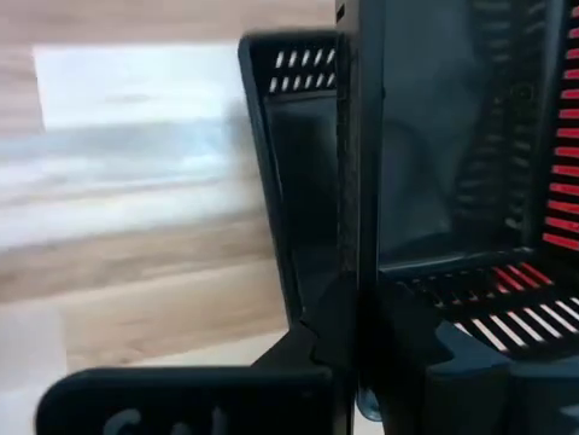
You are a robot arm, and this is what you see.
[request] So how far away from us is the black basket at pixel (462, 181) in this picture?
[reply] 14.9 centimetres
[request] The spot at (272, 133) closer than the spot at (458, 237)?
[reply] No
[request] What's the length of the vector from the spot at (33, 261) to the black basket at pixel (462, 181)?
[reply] 22.0 centimetres
